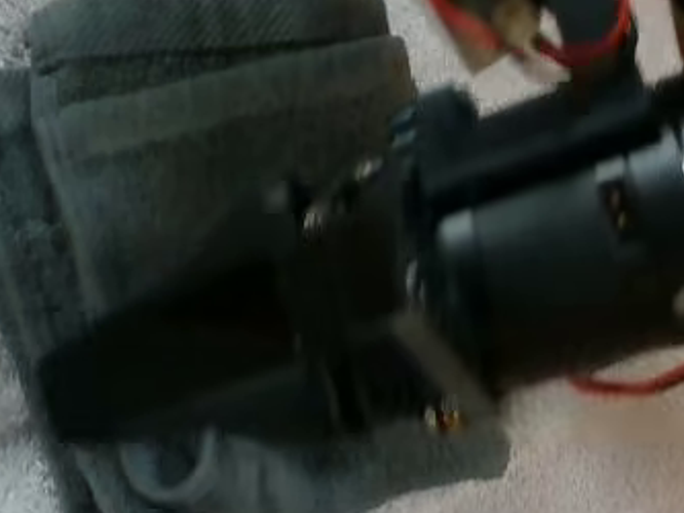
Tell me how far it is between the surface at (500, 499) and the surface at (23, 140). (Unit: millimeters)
Around 179 millimeters.
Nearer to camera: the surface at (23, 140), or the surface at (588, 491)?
The surface at (23, 140).
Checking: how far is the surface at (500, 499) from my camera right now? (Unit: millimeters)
Around 375 millimeters.
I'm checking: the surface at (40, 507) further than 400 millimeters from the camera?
No.
